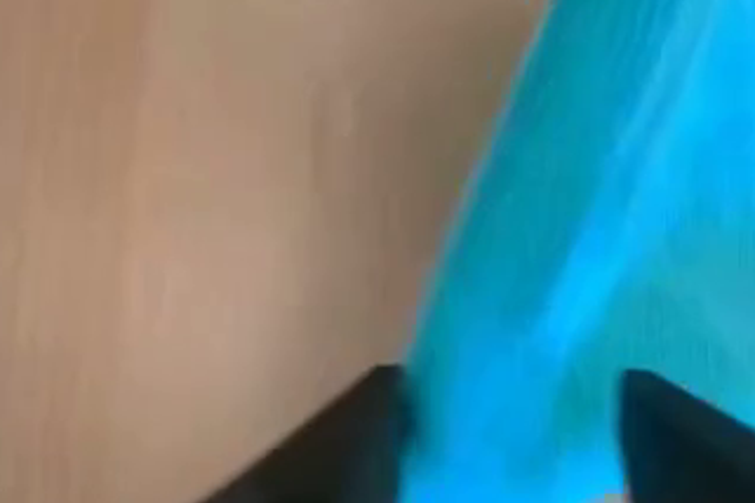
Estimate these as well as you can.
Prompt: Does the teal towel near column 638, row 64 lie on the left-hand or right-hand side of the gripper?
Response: Right

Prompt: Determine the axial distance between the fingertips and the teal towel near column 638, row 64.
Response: Approx. 0.5 inches

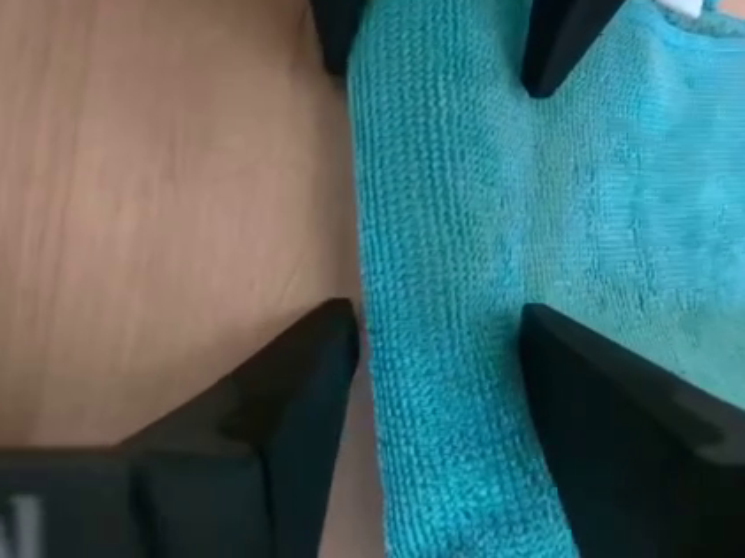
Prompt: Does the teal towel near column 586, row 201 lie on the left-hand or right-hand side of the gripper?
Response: Right

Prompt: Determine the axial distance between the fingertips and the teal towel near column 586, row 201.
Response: Approx. 1.0 inches

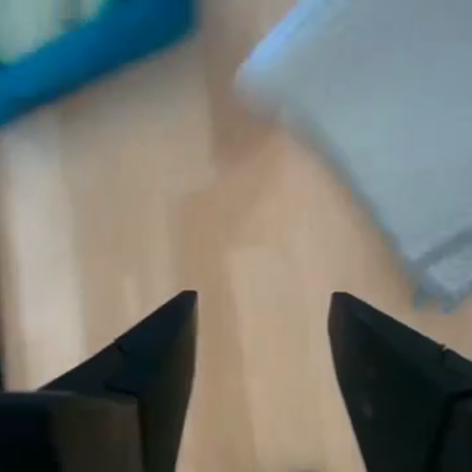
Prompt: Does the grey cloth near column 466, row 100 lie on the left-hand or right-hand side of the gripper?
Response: Right

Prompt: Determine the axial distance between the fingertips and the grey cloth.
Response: Approx. 5.8 inches

